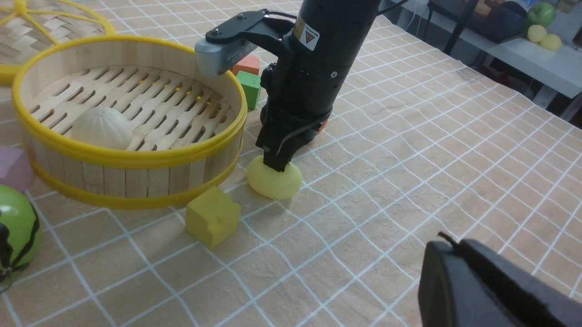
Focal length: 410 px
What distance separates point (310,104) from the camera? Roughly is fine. Approx. 14 in.
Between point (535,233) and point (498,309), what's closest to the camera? Point (498,309).
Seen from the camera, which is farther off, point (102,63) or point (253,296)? Point (102,63).
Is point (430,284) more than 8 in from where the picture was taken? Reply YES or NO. NO.
